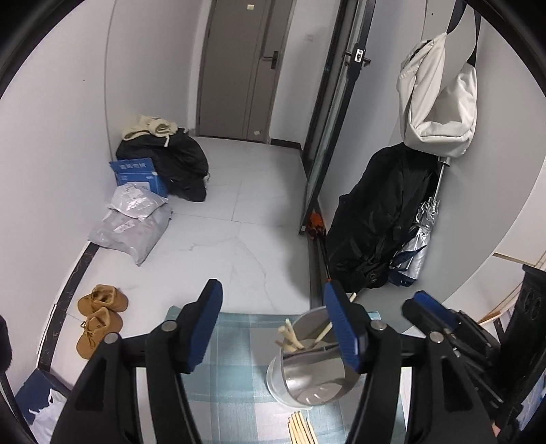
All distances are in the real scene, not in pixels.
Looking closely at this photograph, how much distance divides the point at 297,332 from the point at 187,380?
0.708 feet

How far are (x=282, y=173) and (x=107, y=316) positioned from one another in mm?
1619

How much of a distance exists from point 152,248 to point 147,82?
113.7 centimetres

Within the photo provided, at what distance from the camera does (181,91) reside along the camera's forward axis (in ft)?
5.208

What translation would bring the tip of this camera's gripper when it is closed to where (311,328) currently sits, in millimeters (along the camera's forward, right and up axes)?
(98, 46, -78)

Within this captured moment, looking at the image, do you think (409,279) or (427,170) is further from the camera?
(409,279)

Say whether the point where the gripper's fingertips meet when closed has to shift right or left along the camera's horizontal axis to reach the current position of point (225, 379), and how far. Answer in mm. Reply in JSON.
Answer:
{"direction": "left", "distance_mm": 78}

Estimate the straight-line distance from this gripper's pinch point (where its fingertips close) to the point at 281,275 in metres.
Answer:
0.871

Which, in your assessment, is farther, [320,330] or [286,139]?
[286,139]

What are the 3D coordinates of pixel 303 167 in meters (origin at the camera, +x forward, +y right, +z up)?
(1.938, 0.299, 0.625)

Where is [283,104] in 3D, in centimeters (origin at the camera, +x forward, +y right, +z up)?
(196.6, 11.6, 138.3)

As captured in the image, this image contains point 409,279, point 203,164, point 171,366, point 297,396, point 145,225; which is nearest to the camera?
point 171,366

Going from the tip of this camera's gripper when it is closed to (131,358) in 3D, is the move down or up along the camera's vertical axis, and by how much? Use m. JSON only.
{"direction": "down", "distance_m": 0.018}

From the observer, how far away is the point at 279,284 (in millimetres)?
946

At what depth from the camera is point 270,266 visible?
39.94 inches

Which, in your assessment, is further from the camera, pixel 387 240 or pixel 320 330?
pixel 387 240

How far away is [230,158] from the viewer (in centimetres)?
182.2

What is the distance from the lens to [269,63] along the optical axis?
5.369 feet

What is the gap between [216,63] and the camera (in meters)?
1.617

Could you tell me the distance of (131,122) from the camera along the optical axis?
965mm

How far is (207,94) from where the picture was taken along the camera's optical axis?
6.112ft

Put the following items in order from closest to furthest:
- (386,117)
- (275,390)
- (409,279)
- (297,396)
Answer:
(297,396) < (275,390) < (409,279) < (386,117)

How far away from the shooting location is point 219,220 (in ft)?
3.908

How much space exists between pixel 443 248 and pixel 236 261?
2.810 feet

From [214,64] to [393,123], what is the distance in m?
2.030

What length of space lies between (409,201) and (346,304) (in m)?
0.406

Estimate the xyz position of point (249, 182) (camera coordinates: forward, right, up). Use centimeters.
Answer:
(156.0, -17.2, 38.3)
